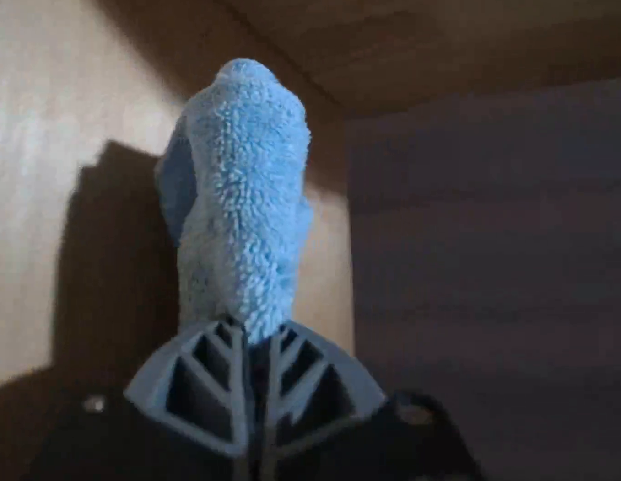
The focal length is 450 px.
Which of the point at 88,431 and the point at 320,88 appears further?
the point at 320,88

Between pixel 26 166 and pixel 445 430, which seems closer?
pixel 445 430

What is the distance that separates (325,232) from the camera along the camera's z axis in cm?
33.6

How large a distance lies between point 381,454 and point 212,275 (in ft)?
0.197

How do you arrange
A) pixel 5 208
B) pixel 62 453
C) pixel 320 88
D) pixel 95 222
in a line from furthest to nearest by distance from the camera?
pixel 320 88
pixel 95 222
pixel 5 208
pixel 62 453

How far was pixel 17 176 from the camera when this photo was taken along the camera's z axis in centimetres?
11.7

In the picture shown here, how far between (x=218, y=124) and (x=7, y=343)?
8.7 centimetres

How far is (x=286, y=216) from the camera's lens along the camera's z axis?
0.118m

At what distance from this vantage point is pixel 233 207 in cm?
11.2

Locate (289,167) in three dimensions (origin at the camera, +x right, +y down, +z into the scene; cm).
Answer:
(-0.5, -2.0, 12.1)

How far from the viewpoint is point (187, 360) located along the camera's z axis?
95 millimetres

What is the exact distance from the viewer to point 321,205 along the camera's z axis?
1.089 ft

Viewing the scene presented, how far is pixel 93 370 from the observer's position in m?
0.142

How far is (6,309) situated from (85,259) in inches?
1.22

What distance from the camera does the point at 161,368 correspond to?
9.1 centimetres

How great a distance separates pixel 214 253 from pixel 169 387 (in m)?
0.035

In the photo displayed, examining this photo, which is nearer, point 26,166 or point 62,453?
point 62,453

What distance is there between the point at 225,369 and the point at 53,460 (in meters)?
0.040

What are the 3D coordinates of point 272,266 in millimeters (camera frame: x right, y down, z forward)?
(-9, 7, 112)

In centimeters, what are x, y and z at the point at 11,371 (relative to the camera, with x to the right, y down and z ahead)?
(-8.4, 3.9, 11.6)

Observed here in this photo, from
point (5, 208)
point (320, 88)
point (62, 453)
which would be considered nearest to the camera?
point (62, 453)

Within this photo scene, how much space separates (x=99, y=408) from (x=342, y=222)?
0.994 feet

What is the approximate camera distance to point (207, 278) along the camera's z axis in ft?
0.378
